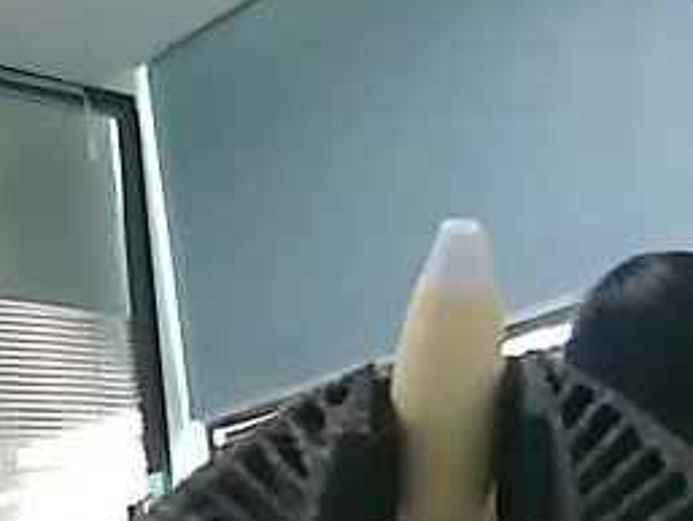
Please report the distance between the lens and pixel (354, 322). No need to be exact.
9 ft
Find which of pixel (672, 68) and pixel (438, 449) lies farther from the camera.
pixel (672, 68)
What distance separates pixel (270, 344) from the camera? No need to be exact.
10 ft
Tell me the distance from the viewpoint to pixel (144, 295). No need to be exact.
11 ft
